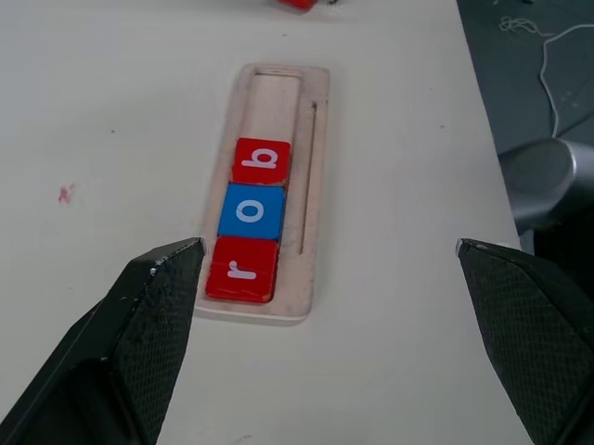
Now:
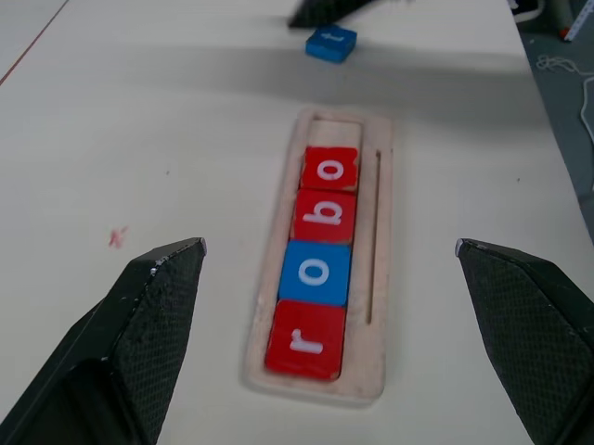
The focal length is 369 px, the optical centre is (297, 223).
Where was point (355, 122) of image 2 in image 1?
[294, 76]
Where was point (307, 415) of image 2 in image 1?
[245, 333]
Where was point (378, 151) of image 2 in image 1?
[314, 102]
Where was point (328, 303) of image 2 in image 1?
[262, 237]
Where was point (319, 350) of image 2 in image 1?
[253, 278]
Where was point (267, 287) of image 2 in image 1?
[208, 227]
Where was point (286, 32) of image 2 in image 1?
out of view
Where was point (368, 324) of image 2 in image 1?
[299, 254]
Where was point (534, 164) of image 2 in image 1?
[457, 112]
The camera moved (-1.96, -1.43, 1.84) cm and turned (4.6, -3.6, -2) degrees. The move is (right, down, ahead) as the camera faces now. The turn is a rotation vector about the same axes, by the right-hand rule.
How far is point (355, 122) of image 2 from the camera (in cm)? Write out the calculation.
Match in image 1: (294, 76)
Lens distortion: small
Corrected for the turn = (294, 76) rotated by (-4.6, 3.6, 2) degrees = (321, 109)
Shift in x = 321 - 355 = -34 px
Pixels from centre = 321 - 297 = 24 px
Depth = (focal length × move right - pixels from centre × move ahead) / shift = (369 × (-1.96) - 24 × 1.84) / (-34) = (-723.24 - 44.16) / (-34) = -767.4 / (-34) = 22.6 cm
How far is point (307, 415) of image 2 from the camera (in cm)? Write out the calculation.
Match in image 1: (245, 333)
Lens distortion: small
Corrected for the turn = (245, 333) rotated by (-4.6, 3.6, 2) degrees = (263, 364)
Shift in y = 364 - 415 = -51 px
Pixels from centre = 364 - 223 = 141 px
Depth = (focal length × move down - pixels from centre × move ahead) / shift = (369 × (-1.43) - 141 × 1.84) / (-51) = (-527.67 - 259.44) / (-51) = -787.11 / (-51) = 15.4 cm
